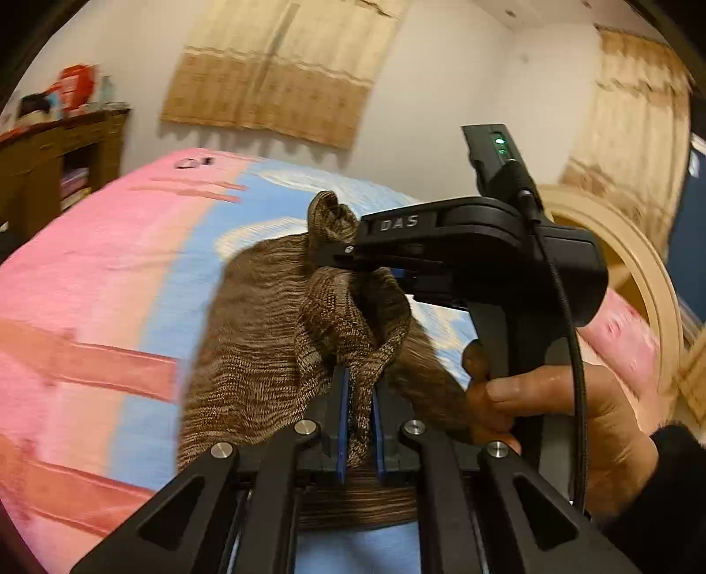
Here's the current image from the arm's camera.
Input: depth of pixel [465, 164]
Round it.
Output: About 76 in from the camera.
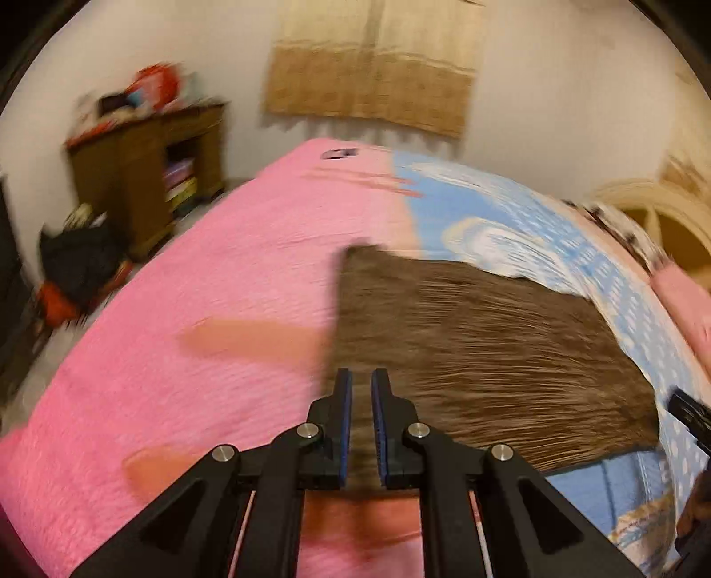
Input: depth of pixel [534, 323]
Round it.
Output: About 10 in from the camera.
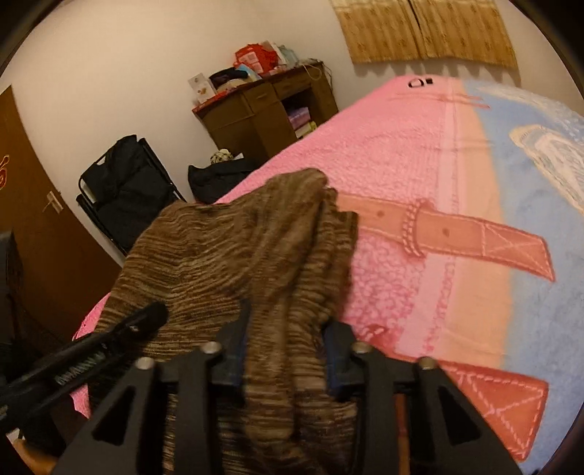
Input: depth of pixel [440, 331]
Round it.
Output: About 3 in from the camera.
